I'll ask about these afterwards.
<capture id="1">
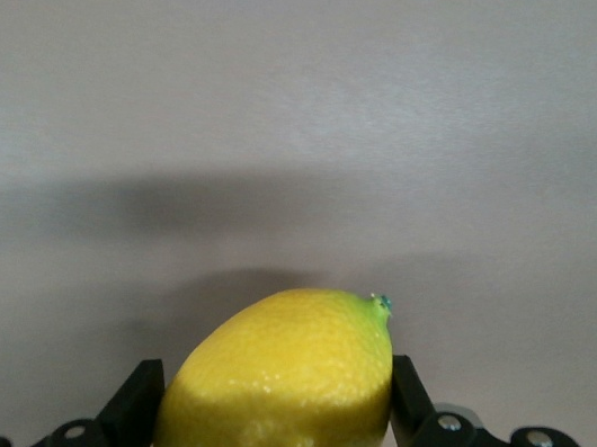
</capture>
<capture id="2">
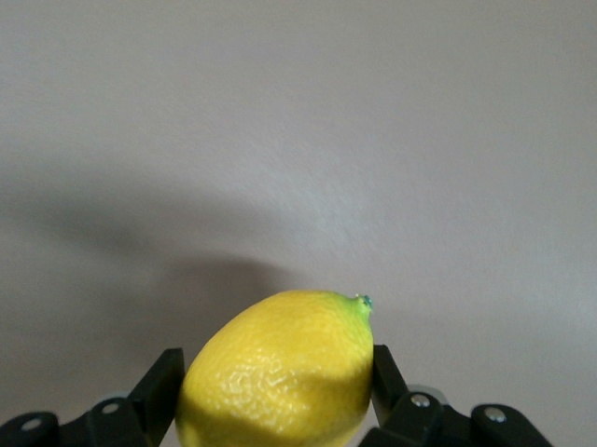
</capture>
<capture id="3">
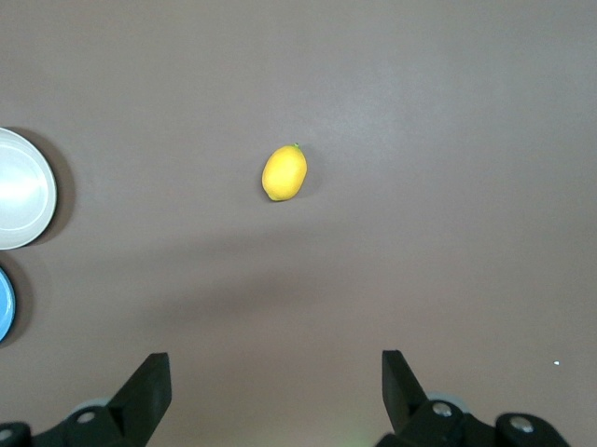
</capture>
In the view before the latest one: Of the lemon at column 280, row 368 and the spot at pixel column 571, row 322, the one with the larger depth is the spot at pixel column 571, row 322.
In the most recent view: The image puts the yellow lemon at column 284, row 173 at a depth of 53 cm.
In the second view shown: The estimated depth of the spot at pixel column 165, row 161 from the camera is 20 cm.
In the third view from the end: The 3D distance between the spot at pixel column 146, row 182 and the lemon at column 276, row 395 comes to 13 cm.
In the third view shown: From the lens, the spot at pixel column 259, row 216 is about 59 cm away.
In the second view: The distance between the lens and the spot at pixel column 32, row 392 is 20 cm.
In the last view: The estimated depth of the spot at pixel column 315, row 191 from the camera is 59 cm.
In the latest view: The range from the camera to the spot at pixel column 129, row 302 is 62 cm.
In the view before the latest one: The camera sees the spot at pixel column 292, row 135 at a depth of 21 cm.
